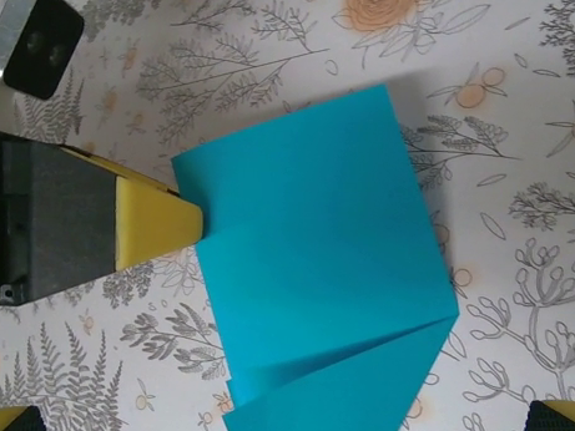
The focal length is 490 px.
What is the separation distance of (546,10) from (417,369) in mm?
152

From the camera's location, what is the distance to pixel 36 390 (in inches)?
13.12

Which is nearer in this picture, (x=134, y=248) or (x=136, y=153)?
(x=134, y=248)

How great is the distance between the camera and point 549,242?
17.6 centimetres

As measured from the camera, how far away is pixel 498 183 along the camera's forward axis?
0.192 m

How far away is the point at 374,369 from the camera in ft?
0.632

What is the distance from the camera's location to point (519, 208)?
185 millimetres

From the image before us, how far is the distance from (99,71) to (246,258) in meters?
0.252

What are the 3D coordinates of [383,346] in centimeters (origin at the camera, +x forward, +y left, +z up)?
(19.3, -3.8, -5.3)

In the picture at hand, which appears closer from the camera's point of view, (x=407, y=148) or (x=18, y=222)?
(x=18, y=222)

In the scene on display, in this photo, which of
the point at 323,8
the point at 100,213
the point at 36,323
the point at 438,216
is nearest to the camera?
the point at 100,213

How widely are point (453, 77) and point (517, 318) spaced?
4.11 inches

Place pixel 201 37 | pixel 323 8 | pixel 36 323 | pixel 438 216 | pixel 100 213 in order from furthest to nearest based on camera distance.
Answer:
pixel 36 323
pixel 201 37
pixel 323 8
pixel 438 216
pixel 100 213

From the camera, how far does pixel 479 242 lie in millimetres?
190

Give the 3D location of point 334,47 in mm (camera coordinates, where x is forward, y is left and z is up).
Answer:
(254, -24, 86)

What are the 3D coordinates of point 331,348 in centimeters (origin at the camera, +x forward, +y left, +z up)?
(19.8, -1.8, -5.5)

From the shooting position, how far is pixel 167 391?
26.4 centimetres

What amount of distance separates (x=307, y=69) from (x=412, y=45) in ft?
0.188

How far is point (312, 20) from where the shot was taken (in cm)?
26.7

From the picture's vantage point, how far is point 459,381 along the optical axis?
182mm

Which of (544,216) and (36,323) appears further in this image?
(36,323)

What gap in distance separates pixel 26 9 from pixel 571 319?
23.3 cm

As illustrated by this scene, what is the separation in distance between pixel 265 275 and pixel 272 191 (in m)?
0.036
